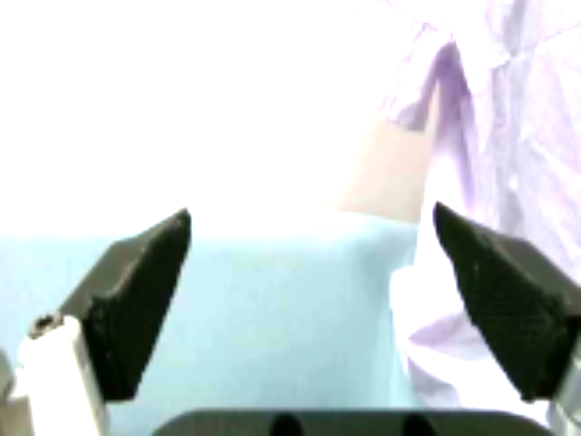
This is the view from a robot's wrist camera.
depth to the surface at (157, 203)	75.8 centimetres
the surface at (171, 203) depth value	75.8 centimetres
